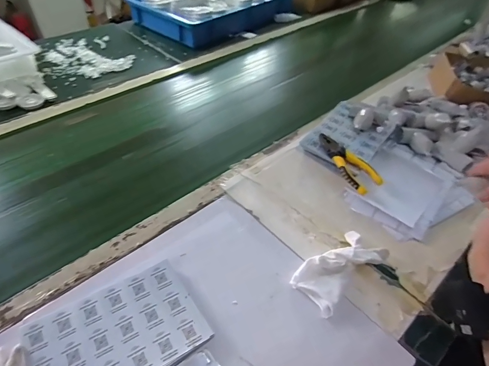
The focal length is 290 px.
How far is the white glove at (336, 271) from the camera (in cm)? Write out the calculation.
Edges: (321, 314), (386, 249)
Physical size ≈ 14.3 cm
Size in pixels = √((386 − 321)² + (314 − 249)²) = 92 px
Distance from the camera = focal length × physical size ÷ size in pixels = 290 × 14.3 ÷ 92 = 45.1 cm
